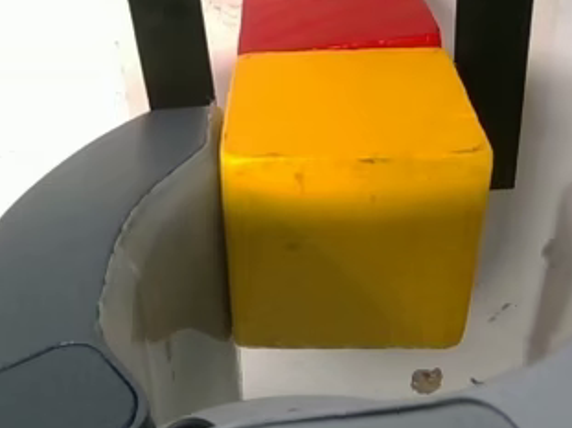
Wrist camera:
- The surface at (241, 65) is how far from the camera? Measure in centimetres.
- I'd estimate 13.3 cm.
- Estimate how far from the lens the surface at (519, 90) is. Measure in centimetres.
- 18.9 cm, roughly.
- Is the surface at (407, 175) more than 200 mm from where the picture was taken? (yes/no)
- No.
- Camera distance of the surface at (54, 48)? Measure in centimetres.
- The surface at (54, 48) sits about 17.9 cm away.
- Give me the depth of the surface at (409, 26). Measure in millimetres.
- It's about 143 mm away.
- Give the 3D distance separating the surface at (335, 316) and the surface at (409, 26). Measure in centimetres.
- The distance is about 6.0 cm.
